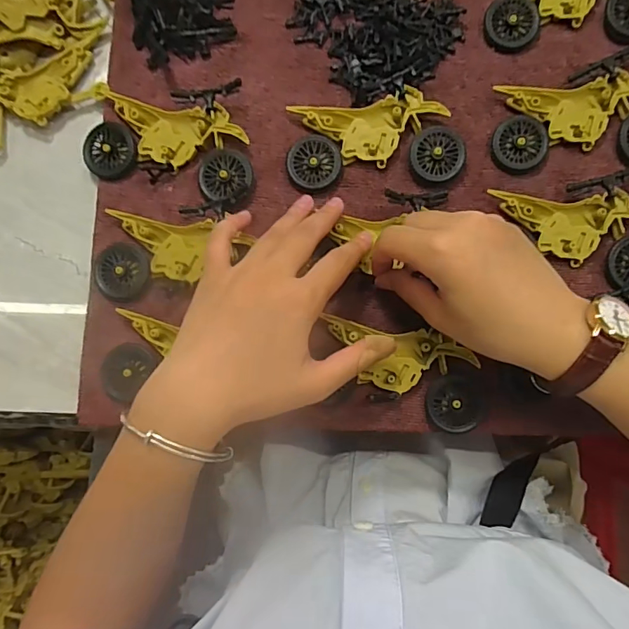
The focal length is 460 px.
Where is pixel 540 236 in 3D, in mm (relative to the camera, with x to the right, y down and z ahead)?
(151, -51, 303)

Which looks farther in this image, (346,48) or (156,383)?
(346,48)

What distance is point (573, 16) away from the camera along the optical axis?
0.32 m

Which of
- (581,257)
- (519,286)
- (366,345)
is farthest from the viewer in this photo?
(581,257)

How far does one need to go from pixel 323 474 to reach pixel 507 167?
26.6 centimetres

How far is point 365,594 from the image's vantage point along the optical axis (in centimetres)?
19.4

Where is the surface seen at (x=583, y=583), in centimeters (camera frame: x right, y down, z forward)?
(12.6, 12.6, 20.1)

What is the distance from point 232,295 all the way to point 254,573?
0.14m

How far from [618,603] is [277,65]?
0.38m

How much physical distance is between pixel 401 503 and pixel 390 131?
273 millimetres

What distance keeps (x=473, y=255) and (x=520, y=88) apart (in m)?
0.17

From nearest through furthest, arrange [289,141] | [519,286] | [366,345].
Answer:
[519,286] < [366,345] < [289,141]

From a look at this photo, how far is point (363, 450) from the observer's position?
1.248 ft

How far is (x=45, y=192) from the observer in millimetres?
350

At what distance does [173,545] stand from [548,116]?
14.40 inches

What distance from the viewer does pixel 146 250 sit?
0.33 meters

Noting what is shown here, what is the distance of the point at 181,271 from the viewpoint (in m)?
0.32

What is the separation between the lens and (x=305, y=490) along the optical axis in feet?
1.17

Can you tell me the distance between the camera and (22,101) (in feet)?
1.15

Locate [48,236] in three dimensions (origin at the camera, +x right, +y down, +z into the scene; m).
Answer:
(-0.185, -0.053, 0.345)

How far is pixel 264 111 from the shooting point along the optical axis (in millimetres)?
338

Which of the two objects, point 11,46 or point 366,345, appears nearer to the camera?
point 366,345

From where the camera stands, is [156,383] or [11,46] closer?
[156,383]
